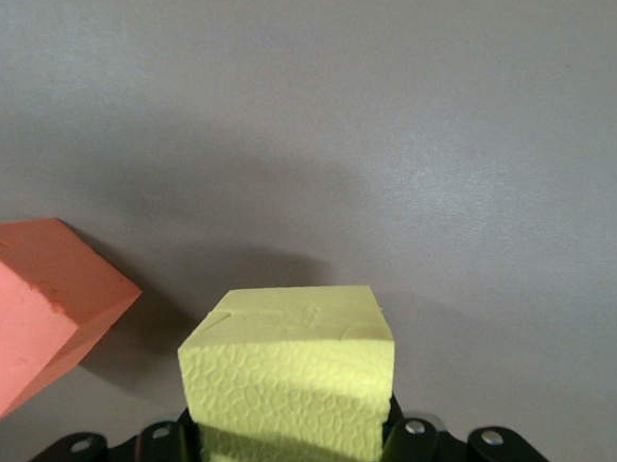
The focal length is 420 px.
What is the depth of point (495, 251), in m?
0.221
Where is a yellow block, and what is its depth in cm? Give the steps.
Pixel: (286, 367)
Endpoints: (184, 388), (391, 388)
Apparent size = 391 - 184 = 207 px
True size: about 6.0 cm
Depth = focal length * true size / apparent size = 420 * 6.0 / 207 = 12.2 cm
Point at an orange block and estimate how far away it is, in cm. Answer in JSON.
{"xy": [53, 297], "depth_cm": 17.2}
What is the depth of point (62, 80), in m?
0.210
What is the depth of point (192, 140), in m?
0.214
